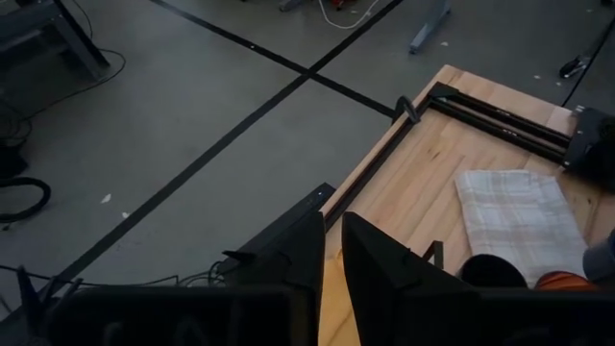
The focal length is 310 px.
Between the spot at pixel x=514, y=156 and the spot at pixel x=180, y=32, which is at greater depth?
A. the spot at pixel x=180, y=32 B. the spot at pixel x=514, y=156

A.

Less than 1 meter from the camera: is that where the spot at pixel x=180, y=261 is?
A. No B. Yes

A.

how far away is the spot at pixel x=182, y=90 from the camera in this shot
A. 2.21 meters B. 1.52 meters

A.

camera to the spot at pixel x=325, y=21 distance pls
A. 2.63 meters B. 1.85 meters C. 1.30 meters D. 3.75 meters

A.

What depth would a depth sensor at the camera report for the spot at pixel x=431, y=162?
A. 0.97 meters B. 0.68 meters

B.

